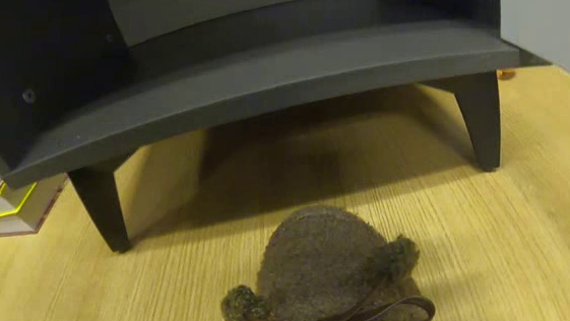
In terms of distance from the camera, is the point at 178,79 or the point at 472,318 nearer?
the point at 472,318

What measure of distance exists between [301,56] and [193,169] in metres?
0.186

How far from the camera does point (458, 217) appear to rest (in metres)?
0.201

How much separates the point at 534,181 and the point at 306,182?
187 millimetres

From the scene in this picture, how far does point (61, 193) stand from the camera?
35.3 centimetres

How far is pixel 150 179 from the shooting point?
1.068 feet

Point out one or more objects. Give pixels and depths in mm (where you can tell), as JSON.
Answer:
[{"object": "fuzzy brown slipper", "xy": [330, 306]}, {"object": "pale wooden floor", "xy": [554, 303]}, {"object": "open grey shoe cabinet", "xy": [259, 79], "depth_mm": 164}]

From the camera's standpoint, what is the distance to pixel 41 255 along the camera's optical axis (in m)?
0.270

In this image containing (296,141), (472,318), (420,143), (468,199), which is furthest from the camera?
(296,141)

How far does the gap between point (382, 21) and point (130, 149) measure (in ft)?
0.650

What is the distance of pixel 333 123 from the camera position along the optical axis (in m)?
0.323

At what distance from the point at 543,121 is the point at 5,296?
59.5cm

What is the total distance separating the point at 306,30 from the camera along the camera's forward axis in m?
0.230

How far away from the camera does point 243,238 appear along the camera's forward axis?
23.3 centimetres

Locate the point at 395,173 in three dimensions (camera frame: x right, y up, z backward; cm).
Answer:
(8.6, -1.0, -24.9)

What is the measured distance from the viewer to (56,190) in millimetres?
345

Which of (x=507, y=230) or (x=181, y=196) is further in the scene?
(x=181, y=196)

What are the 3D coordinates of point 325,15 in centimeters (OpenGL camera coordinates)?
(3.6, 14.6, -26.5)
